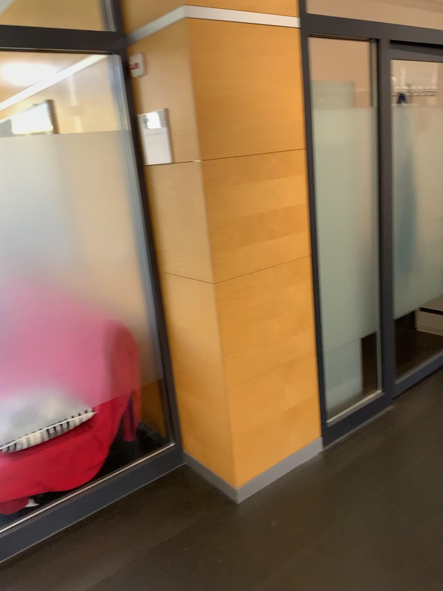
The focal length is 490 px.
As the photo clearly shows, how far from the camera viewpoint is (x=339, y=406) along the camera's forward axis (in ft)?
9.80

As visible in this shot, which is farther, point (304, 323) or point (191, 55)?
point (304, 323)

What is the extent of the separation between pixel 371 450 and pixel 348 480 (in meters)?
0.29

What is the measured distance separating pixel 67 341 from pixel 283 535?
1.26 m

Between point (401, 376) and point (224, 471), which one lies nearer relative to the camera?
point (224, 471)

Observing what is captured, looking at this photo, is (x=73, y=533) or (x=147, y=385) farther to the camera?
(x=147, y=385)

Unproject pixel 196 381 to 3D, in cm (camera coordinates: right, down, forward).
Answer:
(-11, 43, 227)

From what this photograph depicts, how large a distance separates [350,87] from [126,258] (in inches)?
56.9

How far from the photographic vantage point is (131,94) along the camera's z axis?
2115 millimetres

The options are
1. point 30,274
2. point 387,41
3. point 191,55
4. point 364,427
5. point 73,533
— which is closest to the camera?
point 191,55

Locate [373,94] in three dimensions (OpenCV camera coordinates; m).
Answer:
(0.80, -1.01, 2.56)

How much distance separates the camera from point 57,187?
208 cm

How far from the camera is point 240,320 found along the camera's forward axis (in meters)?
2.20

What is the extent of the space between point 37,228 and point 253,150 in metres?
0.98

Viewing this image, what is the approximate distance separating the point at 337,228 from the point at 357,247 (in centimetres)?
18

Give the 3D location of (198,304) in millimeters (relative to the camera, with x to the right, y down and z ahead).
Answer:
(-95, 68, 2107)

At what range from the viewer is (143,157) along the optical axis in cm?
217

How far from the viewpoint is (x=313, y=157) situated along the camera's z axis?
255 cm

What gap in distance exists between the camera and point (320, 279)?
8.85 feet

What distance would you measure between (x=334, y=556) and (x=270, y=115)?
1.84 meters

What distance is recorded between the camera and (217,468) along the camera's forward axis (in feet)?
7.68

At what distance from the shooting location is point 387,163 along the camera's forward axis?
2.86m

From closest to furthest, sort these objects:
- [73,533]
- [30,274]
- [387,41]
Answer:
1. [30,274]
2. [73,533]
3. [387,41]
